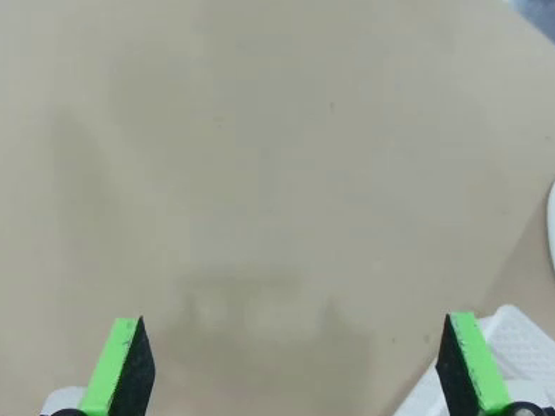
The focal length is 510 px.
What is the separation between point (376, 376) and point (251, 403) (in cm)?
9.3

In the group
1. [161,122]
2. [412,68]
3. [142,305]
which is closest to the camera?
[142,305]

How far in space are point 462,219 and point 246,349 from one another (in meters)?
0.20

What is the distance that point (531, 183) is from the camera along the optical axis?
403mm

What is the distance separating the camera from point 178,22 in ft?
1.31

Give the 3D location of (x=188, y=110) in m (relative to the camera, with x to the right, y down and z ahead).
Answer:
(-0.069, -0.074, 0.386)

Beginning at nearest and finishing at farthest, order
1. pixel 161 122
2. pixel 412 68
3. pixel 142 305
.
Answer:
pixel 142 305, pixel 161 122, pixel 412 68

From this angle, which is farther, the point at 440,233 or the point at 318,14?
the point at 318,14

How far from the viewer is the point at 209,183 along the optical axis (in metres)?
0.38

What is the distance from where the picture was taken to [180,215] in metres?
0.37

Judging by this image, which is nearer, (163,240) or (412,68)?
(163,240)

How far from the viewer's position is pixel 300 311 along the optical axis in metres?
0.37

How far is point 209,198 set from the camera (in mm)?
375

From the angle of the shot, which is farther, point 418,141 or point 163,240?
point 418,141

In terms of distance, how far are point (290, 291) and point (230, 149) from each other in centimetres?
11.4

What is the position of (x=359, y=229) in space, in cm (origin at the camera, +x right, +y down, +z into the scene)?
(6.1, 1.6, 38.2)

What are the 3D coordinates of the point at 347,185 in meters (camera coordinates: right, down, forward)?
(0.052, -0.017, 0.387)

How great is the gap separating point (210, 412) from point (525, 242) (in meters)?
0.28

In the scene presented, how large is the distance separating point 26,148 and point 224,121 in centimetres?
15.9

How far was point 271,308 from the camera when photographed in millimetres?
364

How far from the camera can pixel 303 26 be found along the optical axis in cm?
40.9

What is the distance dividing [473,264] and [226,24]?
0.28 m

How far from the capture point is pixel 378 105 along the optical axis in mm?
402
